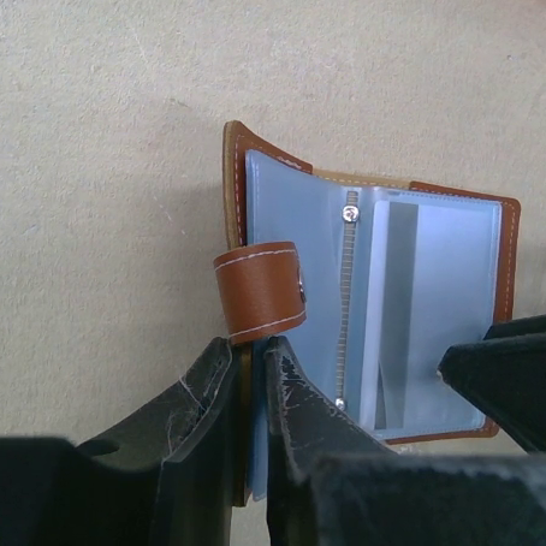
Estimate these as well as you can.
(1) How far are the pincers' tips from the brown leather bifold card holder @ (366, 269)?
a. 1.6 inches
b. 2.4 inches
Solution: b
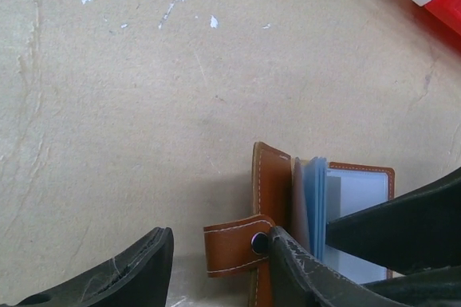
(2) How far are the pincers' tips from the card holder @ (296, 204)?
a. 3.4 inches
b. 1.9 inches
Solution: b
